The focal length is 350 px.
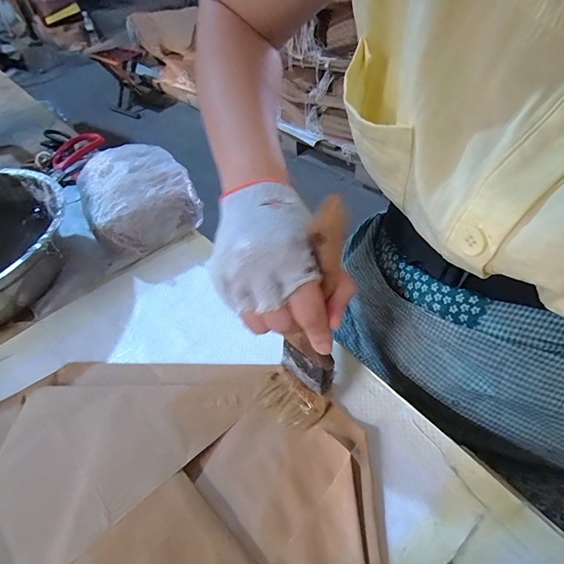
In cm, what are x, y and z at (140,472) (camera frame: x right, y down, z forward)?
(-9.6, 13.0, 24.1)

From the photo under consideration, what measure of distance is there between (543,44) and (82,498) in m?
0.352

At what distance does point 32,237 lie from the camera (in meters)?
0.402

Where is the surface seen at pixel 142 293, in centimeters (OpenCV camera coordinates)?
(-14.2, 1.1, 36.2)

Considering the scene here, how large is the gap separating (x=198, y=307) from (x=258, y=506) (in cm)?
18.0

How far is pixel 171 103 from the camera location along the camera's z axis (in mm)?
2212

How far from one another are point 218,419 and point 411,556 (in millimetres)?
152

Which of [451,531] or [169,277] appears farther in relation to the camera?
[169,277]

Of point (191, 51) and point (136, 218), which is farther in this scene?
point (191, 51)

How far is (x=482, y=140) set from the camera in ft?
0.584

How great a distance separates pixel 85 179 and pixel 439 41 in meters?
0.384

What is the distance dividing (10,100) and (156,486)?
2.784 feet

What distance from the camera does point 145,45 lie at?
222.7 cm

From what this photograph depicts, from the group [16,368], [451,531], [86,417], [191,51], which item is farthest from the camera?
[191,51]

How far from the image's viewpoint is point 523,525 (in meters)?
0.219

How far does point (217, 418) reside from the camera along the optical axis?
272 millimetres

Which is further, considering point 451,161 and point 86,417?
point 86,417

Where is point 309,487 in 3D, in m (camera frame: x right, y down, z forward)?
(0.019, 0.138, 0.238)

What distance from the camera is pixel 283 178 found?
25.8 cm

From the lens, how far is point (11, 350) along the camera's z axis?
0.324m

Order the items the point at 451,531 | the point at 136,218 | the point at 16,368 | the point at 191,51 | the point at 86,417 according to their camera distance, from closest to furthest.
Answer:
the point at 451,531 < the point at 86,417 < the point at 16,368 < the point at 136,218 < the point at 191,51

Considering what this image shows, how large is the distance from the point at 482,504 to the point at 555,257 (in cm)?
17.1

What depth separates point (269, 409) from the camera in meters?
0.276
